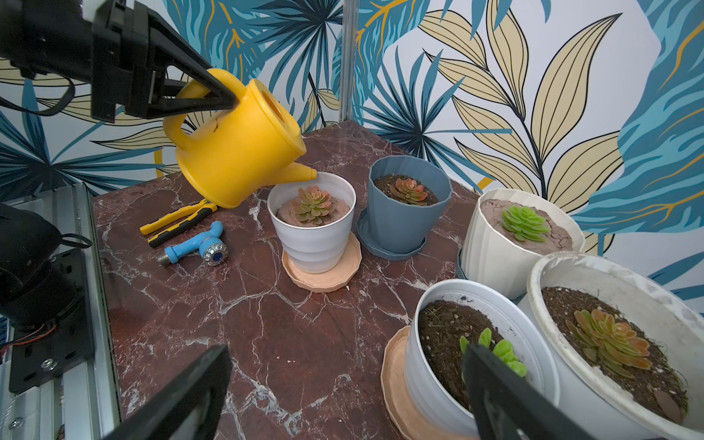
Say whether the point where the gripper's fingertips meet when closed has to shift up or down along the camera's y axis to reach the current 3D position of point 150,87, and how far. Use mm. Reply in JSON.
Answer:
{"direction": "up", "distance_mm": 148}

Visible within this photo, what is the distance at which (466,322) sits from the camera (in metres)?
0.28

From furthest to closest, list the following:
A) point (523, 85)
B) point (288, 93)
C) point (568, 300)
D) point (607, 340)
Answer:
1. point (288, 93)
2. point (523, 85)
3. point (568, 300)
4. point (607, 340)

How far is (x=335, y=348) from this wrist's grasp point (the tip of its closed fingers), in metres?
0.27

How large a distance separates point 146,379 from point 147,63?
32.4 cm

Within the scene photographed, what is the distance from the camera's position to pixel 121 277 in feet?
1.27

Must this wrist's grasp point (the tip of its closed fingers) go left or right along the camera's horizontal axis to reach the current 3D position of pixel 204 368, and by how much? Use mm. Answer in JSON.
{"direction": "left", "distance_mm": 45}

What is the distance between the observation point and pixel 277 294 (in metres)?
0.39

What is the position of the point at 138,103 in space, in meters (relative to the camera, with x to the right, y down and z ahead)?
(-0.172, -0.087, 0.205)

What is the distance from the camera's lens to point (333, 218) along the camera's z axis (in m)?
0.36

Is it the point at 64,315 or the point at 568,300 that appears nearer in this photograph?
the point at 568,300

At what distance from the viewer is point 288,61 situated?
0.68 metres

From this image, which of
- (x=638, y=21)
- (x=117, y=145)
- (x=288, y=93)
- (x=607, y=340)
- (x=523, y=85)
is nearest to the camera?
(x=607, y=340)

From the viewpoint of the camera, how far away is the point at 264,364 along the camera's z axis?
31.7 centimetres

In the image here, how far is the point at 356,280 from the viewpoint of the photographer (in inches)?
16.19

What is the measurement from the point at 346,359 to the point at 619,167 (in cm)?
54.6

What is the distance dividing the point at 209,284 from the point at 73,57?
29.8cm

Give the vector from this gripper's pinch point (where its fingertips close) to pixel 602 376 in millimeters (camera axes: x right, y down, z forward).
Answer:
(205, 69, 102)

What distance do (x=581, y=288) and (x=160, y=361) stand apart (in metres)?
0.54

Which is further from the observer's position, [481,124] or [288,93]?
[288,93]

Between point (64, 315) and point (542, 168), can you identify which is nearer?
point (64, 315)

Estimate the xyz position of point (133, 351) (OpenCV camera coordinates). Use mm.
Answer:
(-273, 162, 317)

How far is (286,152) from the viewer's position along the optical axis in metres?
0.28

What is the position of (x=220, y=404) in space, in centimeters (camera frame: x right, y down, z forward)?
(-4.5, 6.3, 8.8)

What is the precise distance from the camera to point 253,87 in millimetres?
259

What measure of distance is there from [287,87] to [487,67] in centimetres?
51.3

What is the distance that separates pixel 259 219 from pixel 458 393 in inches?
16.25
